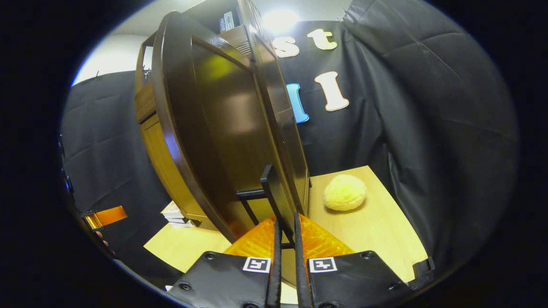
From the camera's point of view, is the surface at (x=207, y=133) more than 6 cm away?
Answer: yes
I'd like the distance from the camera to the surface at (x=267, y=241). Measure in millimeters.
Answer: 75 mm
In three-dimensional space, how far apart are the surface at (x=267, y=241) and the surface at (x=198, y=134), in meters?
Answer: 0.078 m
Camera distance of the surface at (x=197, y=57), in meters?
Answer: 0.073 m
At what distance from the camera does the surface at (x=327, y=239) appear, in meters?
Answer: 0.072 m
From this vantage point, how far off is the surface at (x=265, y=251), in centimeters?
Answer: 6.4 cm
